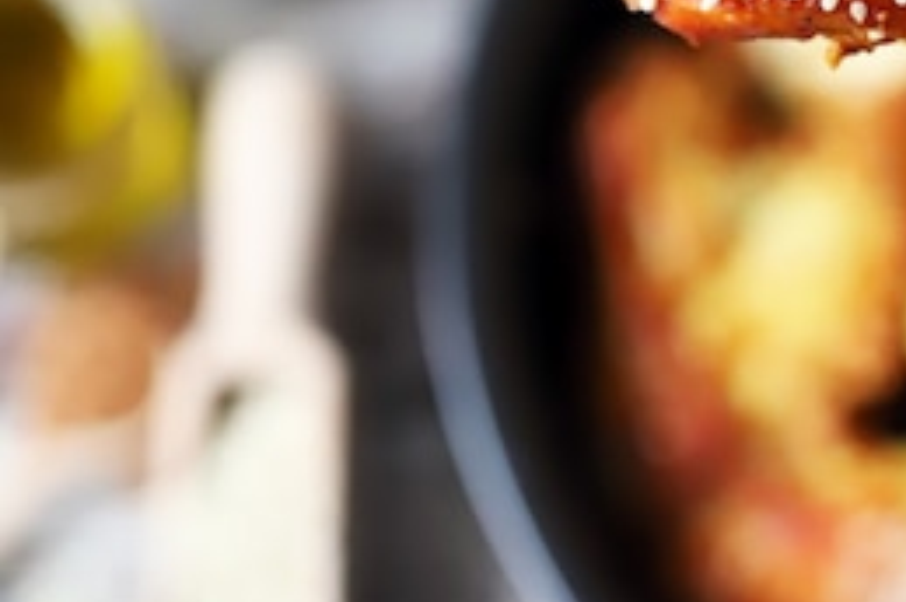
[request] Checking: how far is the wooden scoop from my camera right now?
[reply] 55.8 cm
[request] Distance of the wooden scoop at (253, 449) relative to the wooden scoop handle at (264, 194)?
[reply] 3.9 cm
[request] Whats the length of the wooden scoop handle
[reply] 4.7 cm
